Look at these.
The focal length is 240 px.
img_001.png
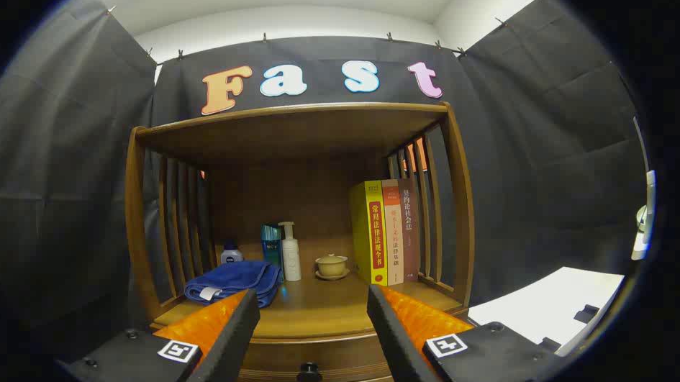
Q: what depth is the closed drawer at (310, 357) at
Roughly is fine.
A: Around 11in.
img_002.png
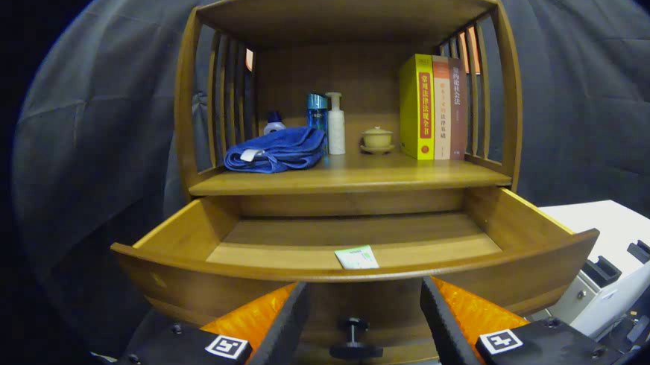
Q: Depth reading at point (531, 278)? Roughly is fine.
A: Around 6in.
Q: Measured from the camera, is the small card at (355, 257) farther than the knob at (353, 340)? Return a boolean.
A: True
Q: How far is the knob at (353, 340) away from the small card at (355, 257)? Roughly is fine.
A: Around 9in.
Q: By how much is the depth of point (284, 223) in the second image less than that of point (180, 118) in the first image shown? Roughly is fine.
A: 19in.
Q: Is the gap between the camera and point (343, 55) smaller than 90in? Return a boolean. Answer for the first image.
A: True
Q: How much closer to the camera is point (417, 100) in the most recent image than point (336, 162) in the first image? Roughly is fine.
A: 10in.
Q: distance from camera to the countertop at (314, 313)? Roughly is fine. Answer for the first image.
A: Around 16in.
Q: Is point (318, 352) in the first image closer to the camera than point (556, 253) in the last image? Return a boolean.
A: False
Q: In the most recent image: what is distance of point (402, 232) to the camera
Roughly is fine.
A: Around 18in.
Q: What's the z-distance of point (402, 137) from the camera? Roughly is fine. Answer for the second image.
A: Around 27in.
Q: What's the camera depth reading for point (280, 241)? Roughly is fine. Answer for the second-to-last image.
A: Around 25in.
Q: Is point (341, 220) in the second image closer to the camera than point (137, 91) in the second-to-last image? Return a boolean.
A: True
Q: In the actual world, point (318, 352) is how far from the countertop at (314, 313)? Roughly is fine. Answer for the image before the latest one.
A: Around 5in.
